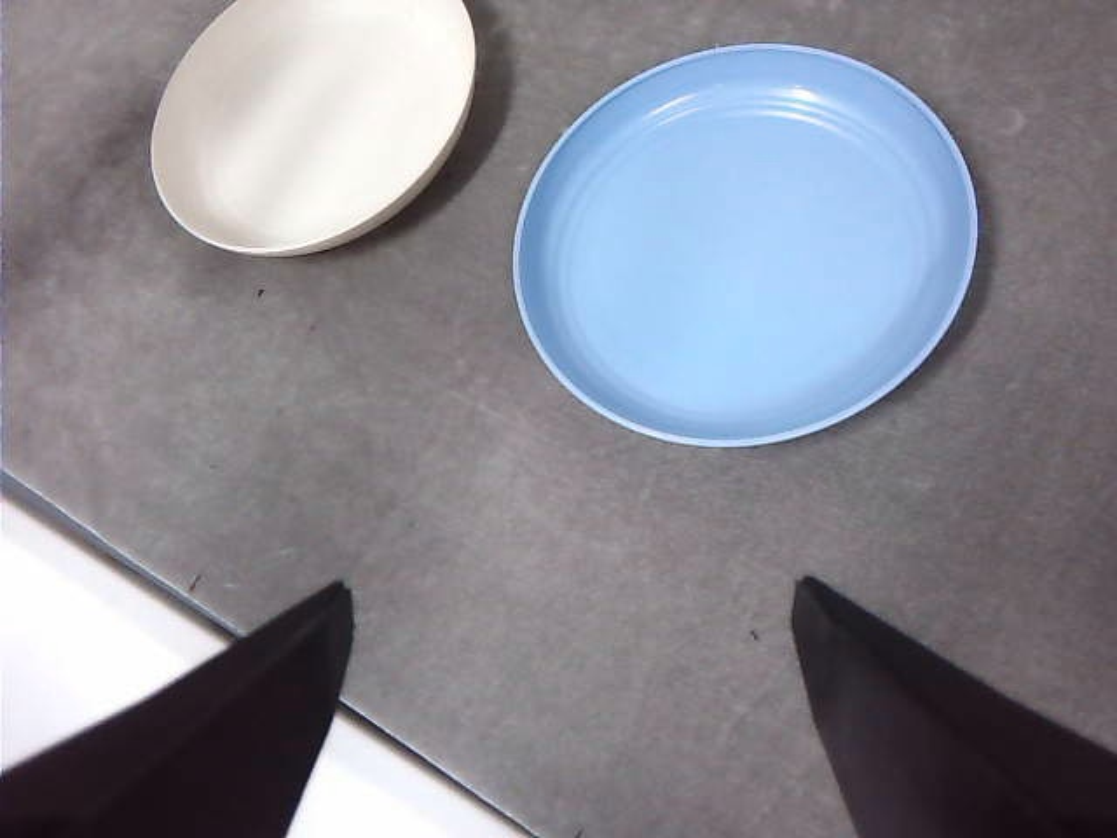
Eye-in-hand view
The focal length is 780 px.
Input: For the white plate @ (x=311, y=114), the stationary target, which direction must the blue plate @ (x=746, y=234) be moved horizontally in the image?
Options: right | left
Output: left
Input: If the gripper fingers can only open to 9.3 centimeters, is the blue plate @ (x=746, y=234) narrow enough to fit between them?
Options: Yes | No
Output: No
